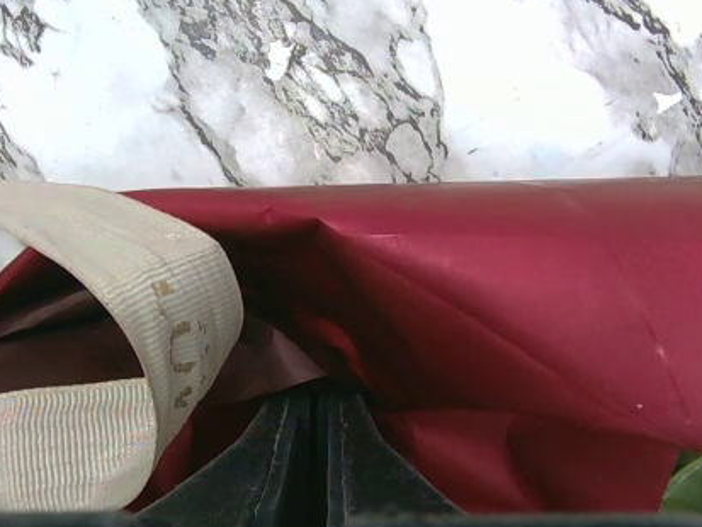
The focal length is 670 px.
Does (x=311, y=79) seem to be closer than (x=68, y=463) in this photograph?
No

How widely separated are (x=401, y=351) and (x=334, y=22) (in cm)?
7.7

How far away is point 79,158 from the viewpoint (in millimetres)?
156

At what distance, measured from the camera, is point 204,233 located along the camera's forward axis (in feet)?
0.380

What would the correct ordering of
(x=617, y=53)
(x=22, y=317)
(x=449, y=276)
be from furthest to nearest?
1. (x=617, y=53)
2. (x=22, y=317)
3. (x=449, y=276)

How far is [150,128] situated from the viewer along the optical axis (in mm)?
155

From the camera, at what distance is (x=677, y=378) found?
0.094m

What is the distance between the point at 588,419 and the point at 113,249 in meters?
0.078

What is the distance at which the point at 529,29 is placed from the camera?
0.492 feet

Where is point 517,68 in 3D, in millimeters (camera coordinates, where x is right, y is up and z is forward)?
(37, 43, 151)

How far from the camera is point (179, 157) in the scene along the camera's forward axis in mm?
155

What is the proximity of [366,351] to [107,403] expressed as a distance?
1.89 inches

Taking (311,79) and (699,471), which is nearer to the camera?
(699,471)

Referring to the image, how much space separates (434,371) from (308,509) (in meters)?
0.041

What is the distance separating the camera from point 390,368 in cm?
12.5

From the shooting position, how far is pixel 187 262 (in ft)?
0.354

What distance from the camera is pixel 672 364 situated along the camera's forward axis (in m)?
0.094

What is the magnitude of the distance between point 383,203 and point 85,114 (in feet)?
0.271

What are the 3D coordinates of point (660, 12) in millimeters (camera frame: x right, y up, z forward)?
(67, 55, 149)

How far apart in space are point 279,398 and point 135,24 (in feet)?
0.299

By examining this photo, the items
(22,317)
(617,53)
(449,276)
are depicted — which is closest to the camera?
(449,276)

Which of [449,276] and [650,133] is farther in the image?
[650,133]

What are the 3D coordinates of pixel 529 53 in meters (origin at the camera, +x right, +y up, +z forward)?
(0.039, 0.046, 0.150)
